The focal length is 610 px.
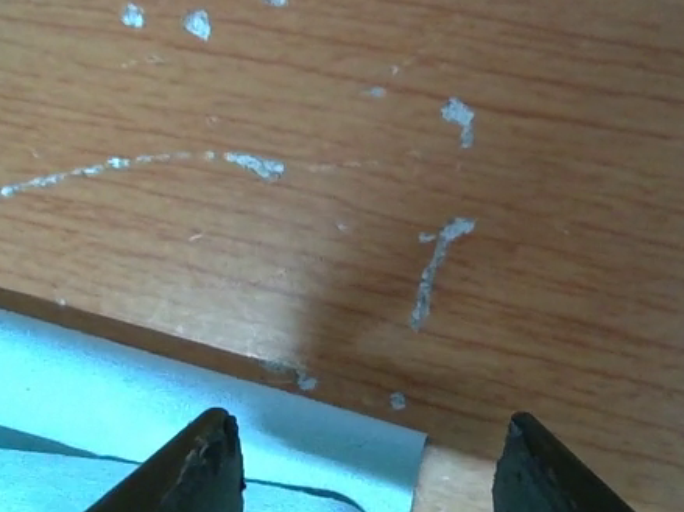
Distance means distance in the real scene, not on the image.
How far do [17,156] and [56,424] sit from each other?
2.12 inches

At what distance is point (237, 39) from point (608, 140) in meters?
0.06

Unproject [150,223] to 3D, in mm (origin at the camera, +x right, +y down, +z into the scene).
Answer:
(-34, -6, 111)

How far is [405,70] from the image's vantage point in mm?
92

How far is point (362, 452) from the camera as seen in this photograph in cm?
10.8

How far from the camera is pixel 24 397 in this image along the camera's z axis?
0.12m

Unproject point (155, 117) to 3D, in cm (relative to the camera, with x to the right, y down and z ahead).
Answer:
(-3.2, -2.4, 10.5)

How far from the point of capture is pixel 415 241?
98 mm

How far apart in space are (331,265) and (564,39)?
0.165 feet

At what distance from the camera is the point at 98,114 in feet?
0.35

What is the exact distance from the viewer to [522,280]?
95 millimetres

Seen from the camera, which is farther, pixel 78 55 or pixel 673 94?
pixel 78 55

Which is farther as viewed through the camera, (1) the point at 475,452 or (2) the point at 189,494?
(1) the point at 475,452

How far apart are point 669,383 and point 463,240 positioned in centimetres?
3.9

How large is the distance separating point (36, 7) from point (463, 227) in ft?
0.28

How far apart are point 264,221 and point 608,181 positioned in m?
0.06

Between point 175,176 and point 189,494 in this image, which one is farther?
point 175,176

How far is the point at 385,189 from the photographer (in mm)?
98

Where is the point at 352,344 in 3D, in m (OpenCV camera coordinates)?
(0.002, 0.015, 0.106)

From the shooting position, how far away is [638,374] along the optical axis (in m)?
0.09

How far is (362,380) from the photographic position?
0.11 m
